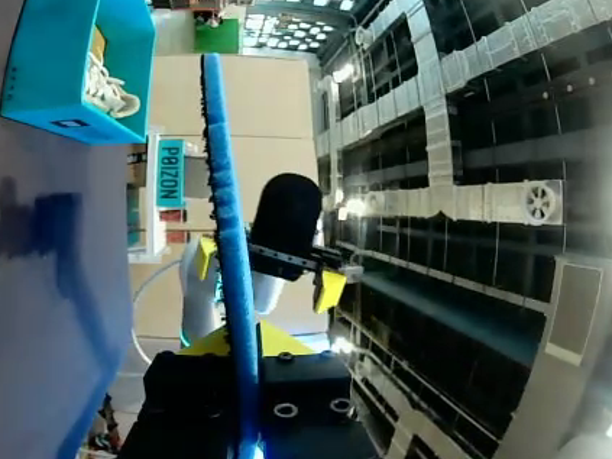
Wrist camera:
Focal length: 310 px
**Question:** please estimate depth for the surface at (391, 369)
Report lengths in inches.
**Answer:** Approximately 240.0 inches.

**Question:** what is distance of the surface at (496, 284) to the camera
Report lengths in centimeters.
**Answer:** Estimated at 426.3 centimeters.

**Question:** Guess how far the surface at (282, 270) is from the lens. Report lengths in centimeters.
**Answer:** Looks like 32.5 centimeters.

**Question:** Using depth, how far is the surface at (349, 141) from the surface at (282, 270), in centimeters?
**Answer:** About 773.0 centimeters.

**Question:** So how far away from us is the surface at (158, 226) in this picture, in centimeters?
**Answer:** Maybe 166.9 centimeters.

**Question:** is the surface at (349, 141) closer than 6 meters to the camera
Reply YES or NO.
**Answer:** NO.

